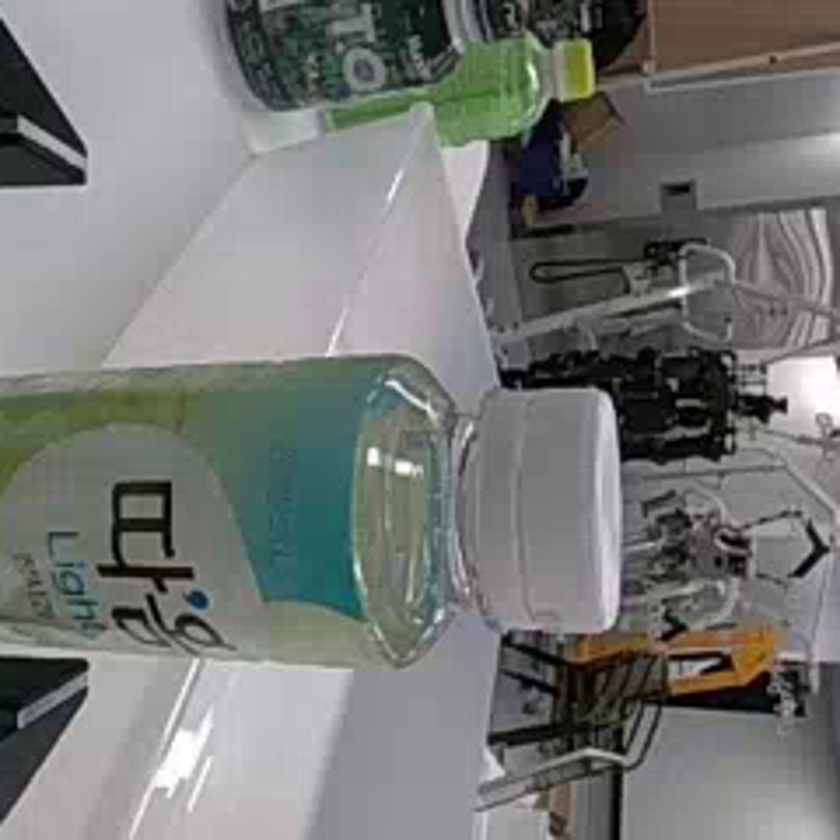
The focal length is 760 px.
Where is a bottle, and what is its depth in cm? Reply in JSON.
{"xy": [236, 512], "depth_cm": 11.7}
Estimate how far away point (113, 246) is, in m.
0.270
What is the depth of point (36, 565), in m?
0.128
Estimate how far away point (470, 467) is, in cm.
12.1
